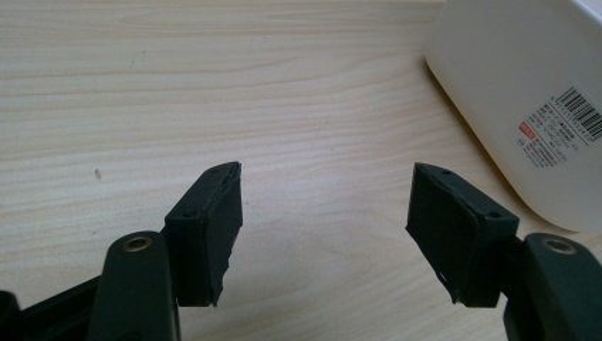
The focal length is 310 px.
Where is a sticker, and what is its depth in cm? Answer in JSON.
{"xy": [561, 130], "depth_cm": 14.2}
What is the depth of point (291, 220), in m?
0.149
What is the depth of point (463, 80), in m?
0.193
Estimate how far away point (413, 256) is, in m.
0.150
